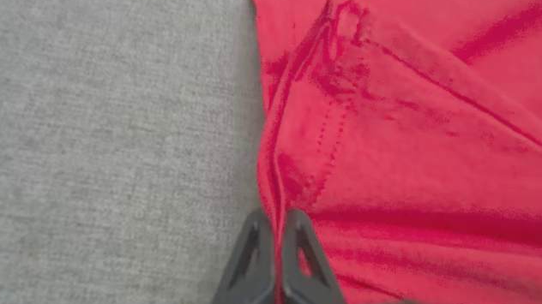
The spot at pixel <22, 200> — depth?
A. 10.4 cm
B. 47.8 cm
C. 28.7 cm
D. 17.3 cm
A
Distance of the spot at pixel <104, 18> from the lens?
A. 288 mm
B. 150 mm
B
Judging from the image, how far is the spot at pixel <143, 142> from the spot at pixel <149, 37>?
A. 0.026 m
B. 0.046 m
B
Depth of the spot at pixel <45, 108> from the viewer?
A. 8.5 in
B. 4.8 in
B
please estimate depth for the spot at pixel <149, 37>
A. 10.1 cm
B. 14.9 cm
B
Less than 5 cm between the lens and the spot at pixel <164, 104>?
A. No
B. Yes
A
